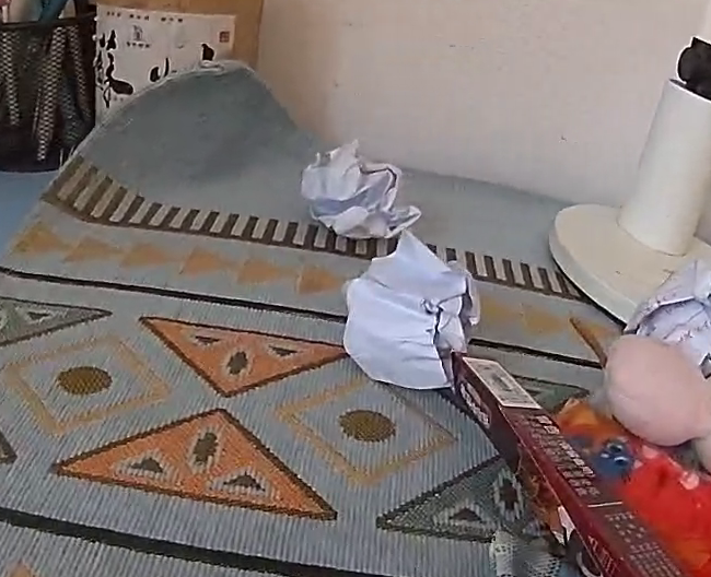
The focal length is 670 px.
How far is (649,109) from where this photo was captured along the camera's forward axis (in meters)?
0.429

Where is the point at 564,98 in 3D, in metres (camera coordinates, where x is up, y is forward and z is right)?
(0.131, 0.431, 0.144)

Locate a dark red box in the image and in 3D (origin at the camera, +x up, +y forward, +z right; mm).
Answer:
(614, 545), at (-60, 150, 66)

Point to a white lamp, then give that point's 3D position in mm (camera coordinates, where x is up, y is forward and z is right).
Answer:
[678, 163], at (80, 368, 195)

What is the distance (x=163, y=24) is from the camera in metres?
0.328

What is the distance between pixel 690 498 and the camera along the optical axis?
0.622 feet

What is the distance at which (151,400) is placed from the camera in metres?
0.221

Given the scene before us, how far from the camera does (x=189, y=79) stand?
329 millimetres

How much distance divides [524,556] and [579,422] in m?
0.072

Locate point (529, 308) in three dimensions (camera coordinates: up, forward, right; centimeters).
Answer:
(-0.8, 32.6, 8.6)

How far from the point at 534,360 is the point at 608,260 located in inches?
4.19

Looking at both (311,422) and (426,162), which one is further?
(426,162)

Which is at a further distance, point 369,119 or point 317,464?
point 369,119

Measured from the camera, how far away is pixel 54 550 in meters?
0.160

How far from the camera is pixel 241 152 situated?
0.390 meters

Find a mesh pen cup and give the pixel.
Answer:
(33, 81)

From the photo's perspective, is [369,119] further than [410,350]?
Yes

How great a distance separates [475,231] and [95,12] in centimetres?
25.7

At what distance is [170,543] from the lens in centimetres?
17.1

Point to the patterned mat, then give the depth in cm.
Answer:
(142, 545), 16.8 cm

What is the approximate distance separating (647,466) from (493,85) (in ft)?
0.983
